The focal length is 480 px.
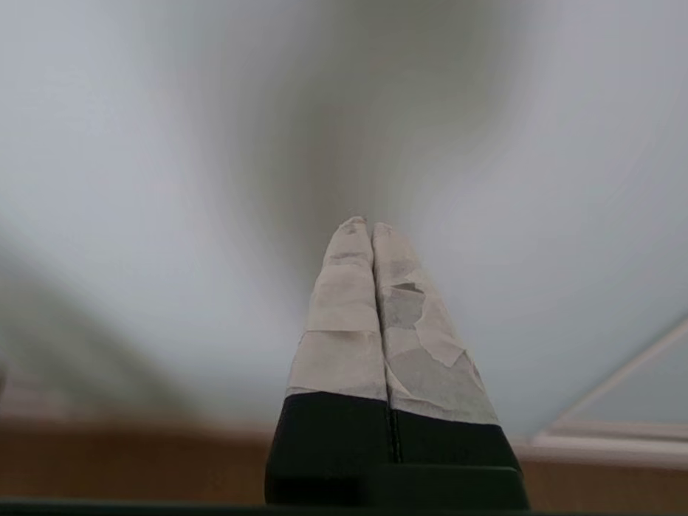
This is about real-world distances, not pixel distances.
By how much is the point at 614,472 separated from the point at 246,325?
2.635 ft

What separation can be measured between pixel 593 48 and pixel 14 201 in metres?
0.396

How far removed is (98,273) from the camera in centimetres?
42.2

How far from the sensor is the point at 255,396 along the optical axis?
2.356 ft

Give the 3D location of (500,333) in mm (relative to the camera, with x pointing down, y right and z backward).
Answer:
(78, 162, -500)

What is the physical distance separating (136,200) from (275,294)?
0.523 feet

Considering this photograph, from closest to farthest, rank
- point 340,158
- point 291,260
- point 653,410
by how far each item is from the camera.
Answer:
1. point 340,158
2. point 291,260
3. point 653,410

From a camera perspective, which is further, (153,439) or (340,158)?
(153,439)

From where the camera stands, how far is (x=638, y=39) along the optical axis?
262 mm

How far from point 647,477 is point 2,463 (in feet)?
4.009

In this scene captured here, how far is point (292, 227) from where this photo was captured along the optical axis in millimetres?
367

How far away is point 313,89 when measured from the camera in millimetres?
275

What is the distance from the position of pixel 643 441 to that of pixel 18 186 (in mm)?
894

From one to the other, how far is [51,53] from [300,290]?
268 millimetres

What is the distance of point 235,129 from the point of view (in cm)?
29.2

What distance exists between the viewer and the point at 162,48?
25.0cm

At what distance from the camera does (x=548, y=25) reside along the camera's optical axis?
25.4 cm

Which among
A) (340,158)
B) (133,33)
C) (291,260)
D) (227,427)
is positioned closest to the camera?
(133,33)

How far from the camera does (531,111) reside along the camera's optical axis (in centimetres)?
29.6

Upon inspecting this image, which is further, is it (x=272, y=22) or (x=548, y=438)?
(x=548, y=438)

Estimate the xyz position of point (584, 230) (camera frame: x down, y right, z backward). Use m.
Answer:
(-0.021, 0.187, -0.378)

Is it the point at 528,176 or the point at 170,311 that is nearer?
the point at 528,176

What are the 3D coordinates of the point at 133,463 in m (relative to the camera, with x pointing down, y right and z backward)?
(0.396, -0.405, -0.896)
